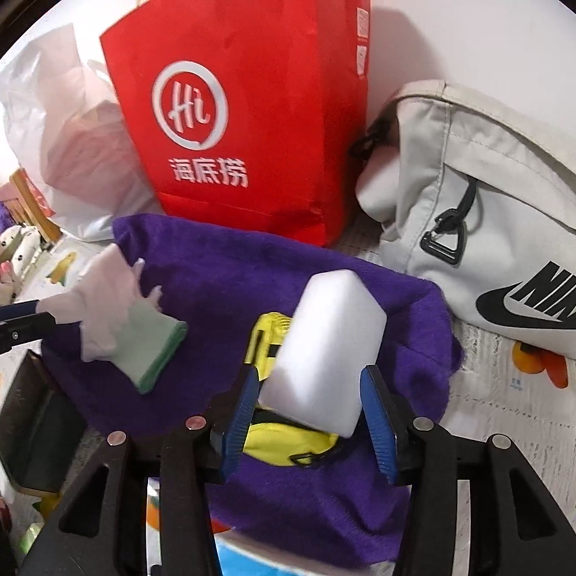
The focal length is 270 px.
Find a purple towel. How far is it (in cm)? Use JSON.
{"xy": [339, 513], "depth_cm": 12.1}
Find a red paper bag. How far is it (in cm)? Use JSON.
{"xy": [243, 99], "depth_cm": 14.7}
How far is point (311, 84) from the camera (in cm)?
13.0
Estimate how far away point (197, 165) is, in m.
0.212
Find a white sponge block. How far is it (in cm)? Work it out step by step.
Location: (334, 337)
Endpoints: (302, 423), (357, 275)
Apparent span = sqrt((357 - 302)**2 + (423 - 275)**2) = 158 px
Real span ~ 8.4 cm
Distance = focal length * real span / apparent span = 270 * 8.4 / 158 = 14.4 cm
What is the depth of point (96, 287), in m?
0.190
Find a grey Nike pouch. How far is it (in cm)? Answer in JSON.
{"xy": [538, 247], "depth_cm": 13.4}
